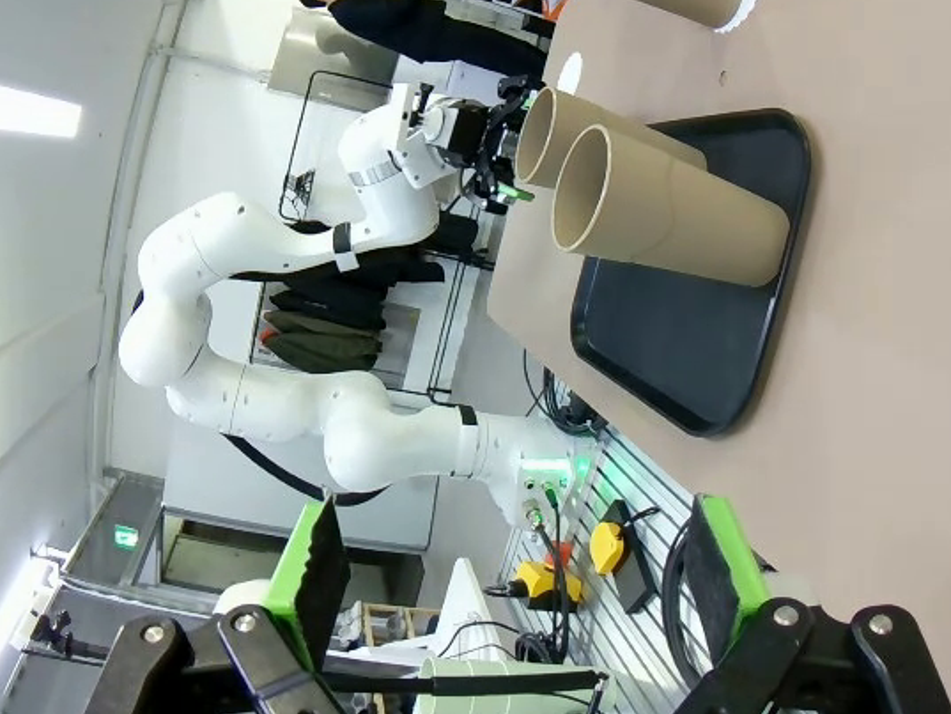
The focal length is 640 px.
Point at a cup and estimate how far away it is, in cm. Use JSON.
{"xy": [634, 202], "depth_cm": 38.2}
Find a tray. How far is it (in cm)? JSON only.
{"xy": [679, 339], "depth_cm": 55.3}
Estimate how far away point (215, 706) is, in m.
0.098
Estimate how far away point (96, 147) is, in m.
3.238
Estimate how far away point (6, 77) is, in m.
2.090
